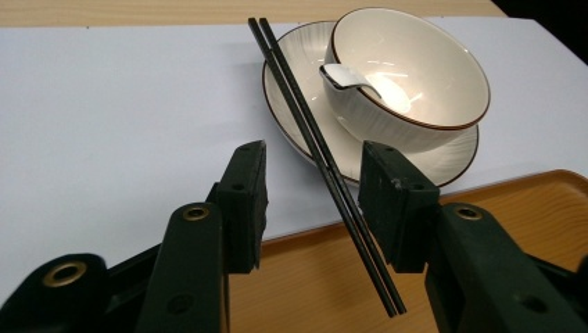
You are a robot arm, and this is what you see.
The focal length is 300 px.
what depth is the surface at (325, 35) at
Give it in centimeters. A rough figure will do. The surface at (325, 35) sits about 27 centimeters away.
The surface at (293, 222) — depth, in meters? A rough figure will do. Roughly 0.20 meters from the viewpoint.
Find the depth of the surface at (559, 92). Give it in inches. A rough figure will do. 14 inches or so.
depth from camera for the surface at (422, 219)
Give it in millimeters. 80 millimeters, roughly.
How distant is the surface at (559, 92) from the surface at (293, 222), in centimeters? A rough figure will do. Somewhere around 38 centimeters.
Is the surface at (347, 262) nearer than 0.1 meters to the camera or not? No
